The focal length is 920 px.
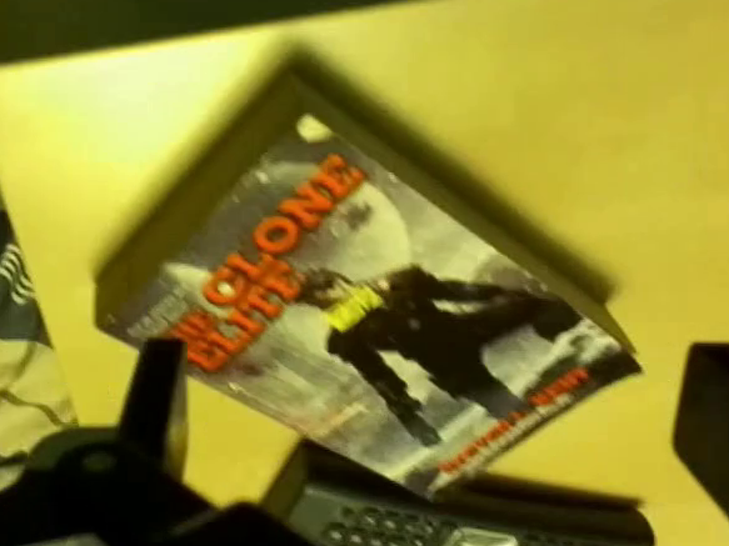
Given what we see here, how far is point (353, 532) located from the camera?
1.313 feet

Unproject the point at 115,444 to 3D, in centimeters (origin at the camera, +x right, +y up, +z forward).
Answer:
(-3.2, -2.2, 11.6)

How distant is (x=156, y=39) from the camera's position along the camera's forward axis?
0.271m

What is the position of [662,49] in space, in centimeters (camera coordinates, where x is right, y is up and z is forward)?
(9.6, 7.3, 31.4)

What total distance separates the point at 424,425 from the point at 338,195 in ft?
0.391

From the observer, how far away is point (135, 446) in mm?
119

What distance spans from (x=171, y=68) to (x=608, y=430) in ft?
0.873

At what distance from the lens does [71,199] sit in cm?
29.4

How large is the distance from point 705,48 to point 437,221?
0.352ft

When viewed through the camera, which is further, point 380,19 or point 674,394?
point 674,394

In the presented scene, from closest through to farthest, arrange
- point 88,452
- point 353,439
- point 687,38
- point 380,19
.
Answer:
point 88,452 < point 380,19 < point 687,38 < point 353,439

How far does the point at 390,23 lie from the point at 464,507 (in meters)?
0.226

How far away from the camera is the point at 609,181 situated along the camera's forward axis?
344 mm

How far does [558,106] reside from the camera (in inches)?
12.54

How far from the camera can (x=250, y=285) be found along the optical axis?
29.3cm

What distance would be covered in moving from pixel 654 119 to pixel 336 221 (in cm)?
12.2

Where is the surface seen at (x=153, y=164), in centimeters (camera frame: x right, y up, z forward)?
(-6.9, 3.6, 29.3)

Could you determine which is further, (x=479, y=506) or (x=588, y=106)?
(x=479, y=506)

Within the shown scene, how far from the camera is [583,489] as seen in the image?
17.98 inches

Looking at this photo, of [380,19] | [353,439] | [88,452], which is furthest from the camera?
[353,439]

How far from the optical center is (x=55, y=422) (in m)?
0.910

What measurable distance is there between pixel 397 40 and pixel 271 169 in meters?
0.060

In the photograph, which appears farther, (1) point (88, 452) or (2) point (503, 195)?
(2) point (503, 195)
